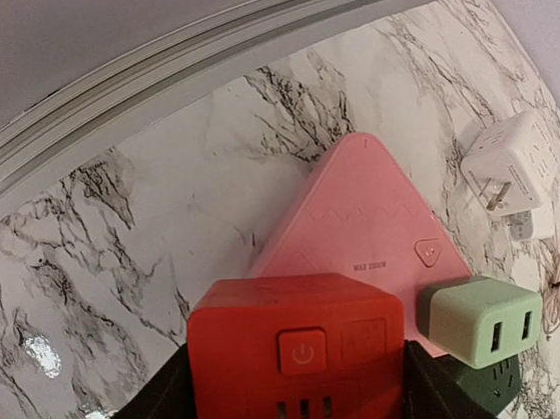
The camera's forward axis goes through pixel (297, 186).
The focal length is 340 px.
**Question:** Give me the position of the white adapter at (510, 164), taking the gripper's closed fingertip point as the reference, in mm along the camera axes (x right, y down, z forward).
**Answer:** 146, -68, 110

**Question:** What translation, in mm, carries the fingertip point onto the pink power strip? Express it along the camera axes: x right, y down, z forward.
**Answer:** 26, -37, 53

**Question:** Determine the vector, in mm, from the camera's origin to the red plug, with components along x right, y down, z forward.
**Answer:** 2, 40, 77

